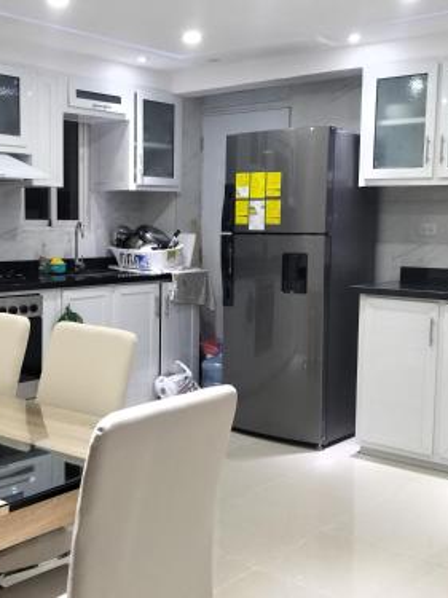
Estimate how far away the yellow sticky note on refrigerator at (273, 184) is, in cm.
456.2
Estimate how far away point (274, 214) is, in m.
4.58
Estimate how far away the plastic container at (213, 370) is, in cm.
554.1
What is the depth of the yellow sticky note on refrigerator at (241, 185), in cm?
473.6
